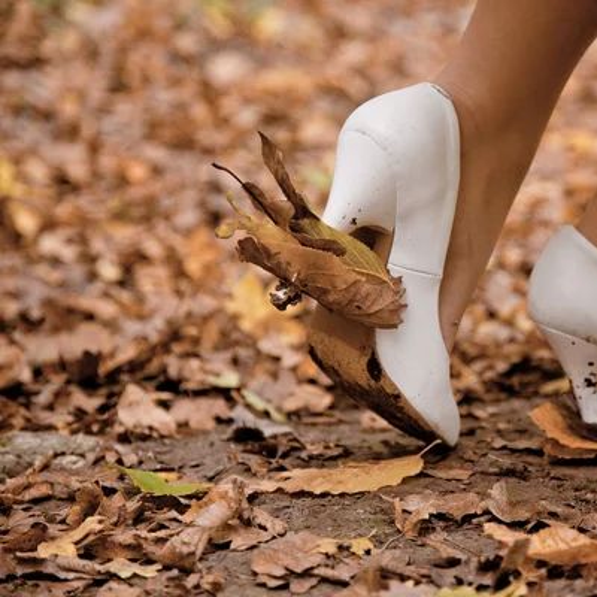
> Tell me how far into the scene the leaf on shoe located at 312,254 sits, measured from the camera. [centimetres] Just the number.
87.1
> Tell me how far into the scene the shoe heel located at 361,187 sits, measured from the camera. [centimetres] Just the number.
90.6
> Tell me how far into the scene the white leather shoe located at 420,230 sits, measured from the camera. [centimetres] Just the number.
93.7
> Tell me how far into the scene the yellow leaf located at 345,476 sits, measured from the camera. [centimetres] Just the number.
92.6
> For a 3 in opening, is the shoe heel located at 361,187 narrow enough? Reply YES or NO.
YES
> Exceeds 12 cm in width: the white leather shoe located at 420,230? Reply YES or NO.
NO
